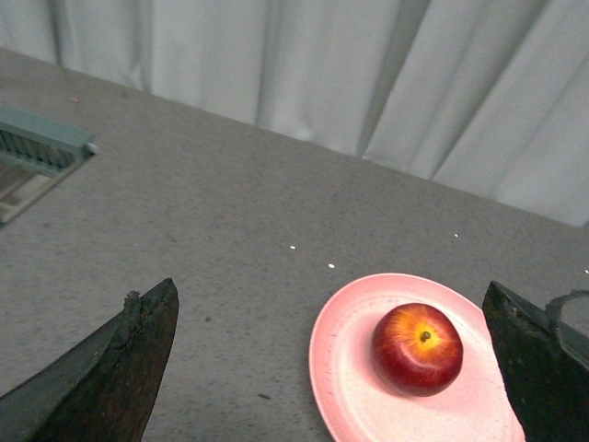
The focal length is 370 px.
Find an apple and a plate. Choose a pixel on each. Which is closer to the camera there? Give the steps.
Apple: pixel (416, 348), depth ≈ 31.1 cm
Plate: pixel (345, 388), depth ≈ 34.4 cm
Comparison: 31.1 < 34.4
Closer: apple
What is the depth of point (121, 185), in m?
0.50
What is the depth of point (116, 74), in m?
0.68
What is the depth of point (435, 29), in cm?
47.9
